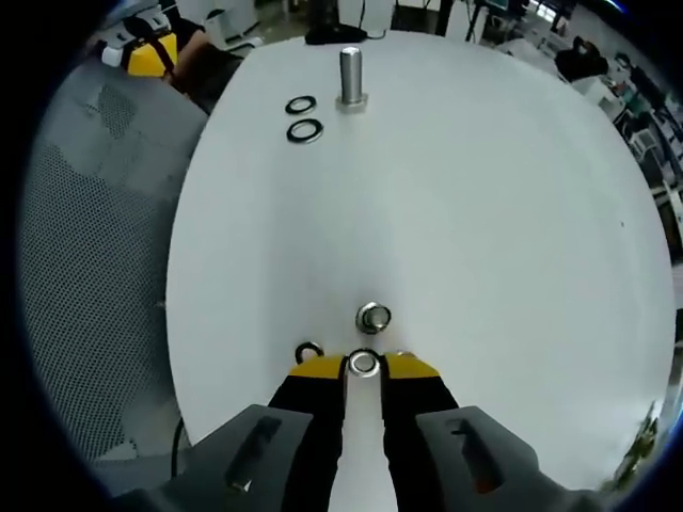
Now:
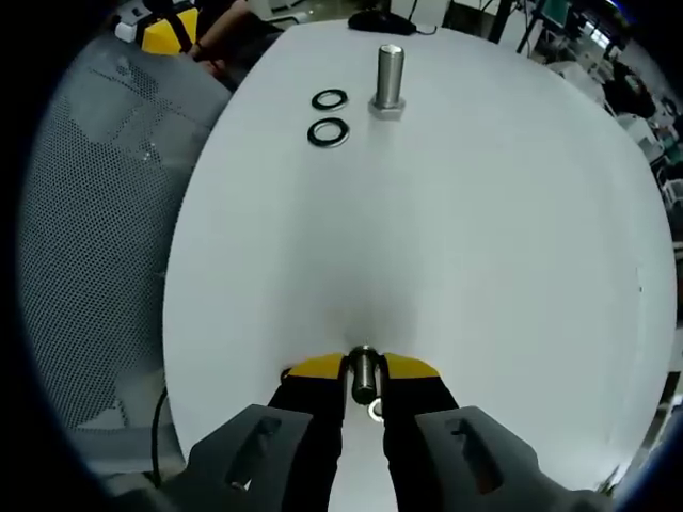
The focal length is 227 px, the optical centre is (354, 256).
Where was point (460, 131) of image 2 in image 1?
[420, 114]
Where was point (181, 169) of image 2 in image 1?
[169, 185]
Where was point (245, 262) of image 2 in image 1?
[244, 253]
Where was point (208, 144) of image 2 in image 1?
[193, 159]
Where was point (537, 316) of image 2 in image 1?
[526, 259]
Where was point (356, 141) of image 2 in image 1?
[330, 135]
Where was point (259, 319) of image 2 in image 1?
[263, 303]
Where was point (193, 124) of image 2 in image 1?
[176, 143]
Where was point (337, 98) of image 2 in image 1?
[307, 103]
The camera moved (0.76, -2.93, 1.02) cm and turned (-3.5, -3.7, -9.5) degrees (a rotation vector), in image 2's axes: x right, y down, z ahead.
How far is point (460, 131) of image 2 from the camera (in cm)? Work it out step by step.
In image 1: (420, 114)
Lens distortion: too large to triangulate
Depth by eye ≈ 17.0 cm
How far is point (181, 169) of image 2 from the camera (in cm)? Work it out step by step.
In image 1: (169, 185)
Lens distortion: too large to triangulate
Depth by eye ≈ 18.0 cm
